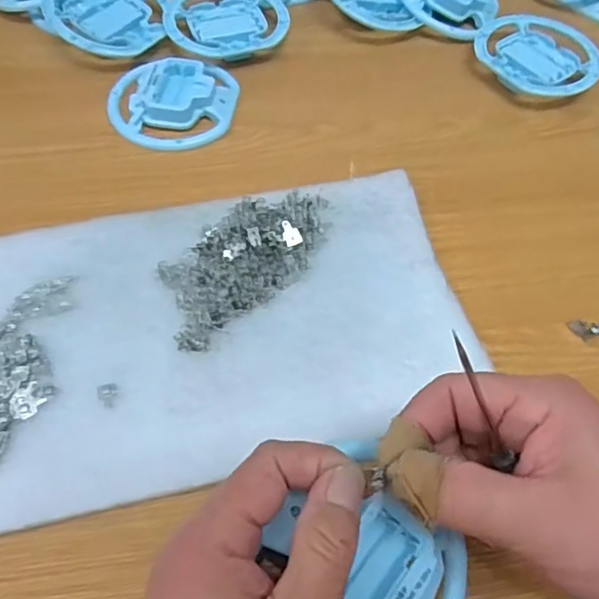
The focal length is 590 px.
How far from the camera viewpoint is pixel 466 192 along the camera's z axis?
43.3cm

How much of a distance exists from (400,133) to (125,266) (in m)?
0.238

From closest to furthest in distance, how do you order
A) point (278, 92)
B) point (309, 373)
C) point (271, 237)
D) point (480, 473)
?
1. point (480, 473)
2. point (309, 373)
3. point (271, 237)
4. point (278, 92)

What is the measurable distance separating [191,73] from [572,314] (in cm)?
33.8

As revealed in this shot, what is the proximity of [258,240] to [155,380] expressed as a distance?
111 mm

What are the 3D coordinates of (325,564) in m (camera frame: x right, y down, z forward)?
(0.009, 0.092, 0.209)

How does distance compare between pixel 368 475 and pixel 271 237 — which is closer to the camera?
pixel 368 475

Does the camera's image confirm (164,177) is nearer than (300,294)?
No

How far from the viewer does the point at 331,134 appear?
1.524 ft

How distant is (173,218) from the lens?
1.322 ft

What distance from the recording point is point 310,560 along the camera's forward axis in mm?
209

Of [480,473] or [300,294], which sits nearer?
[480,473]

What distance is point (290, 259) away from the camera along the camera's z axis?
1.255ft

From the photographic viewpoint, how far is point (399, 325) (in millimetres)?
360

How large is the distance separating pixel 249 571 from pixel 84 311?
0.686 ft

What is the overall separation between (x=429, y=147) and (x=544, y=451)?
301 millimetres

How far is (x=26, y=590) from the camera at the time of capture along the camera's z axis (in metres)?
0.294

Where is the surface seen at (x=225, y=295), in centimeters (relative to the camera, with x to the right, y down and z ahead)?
(-4.5, -0.3, 36.6)

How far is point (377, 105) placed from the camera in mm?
487

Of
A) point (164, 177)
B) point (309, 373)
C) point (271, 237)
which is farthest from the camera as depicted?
point (164, 177)

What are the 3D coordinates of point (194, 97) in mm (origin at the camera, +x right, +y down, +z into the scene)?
(-81, -157, 456)

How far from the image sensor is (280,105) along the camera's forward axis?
48.1 centimetres

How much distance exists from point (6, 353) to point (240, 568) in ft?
0.693
